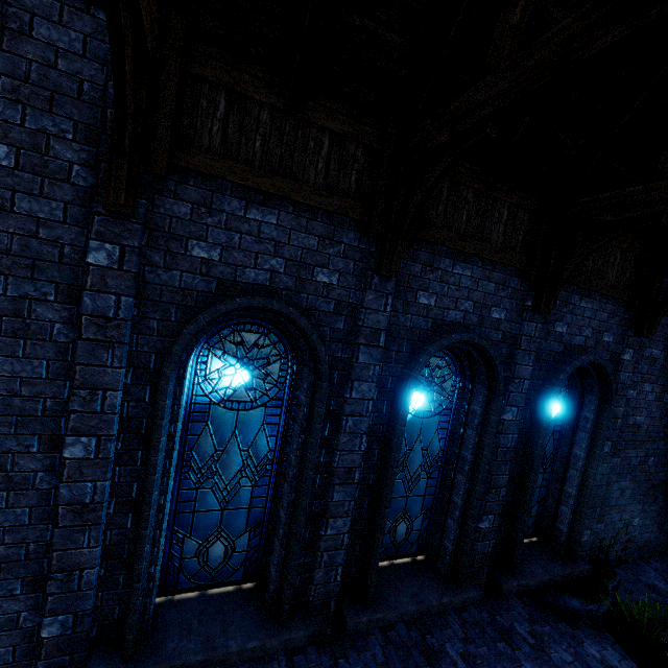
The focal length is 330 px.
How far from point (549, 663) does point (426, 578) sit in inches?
81.8

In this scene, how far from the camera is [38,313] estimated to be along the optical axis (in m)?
3.15

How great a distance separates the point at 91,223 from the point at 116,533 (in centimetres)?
327

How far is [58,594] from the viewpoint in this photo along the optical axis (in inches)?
136

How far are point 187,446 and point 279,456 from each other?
1219 mm

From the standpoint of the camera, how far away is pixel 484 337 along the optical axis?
532cm

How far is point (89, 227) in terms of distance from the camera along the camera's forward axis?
3.21 m

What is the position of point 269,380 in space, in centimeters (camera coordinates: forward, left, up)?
(448, 86, -62)

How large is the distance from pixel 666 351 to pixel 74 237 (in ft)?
35.4

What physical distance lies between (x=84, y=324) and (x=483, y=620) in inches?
293

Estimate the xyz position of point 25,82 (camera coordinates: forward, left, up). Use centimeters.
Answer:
(291, 269, 219)

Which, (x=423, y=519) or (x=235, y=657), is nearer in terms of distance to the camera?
(x=235, y=657)

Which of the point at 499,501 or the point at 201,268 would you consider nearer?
the point at 201,268

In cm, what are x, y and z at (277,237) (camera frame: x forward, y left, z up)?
(389, 66, 113)

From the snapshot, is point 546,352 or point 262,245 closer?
point 262,245

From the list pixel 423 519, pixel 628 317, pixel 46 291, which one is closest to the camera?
pixel 46 291

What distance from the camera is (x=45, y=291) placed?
124 inches

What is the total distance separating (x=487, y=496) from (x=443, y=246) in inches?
169

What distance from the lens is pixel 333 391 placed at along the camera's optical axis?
4.43 metres

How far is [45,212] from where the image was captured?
3076 millimetres

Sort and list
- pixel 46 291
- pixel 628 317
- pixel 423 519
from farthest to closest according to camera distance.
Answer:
pixel 628 317
pixel 423 519
pixel 46 291

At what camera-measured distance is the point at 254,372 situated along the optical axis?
4391 millimetres

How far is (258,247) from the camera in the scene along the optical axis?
383 cm
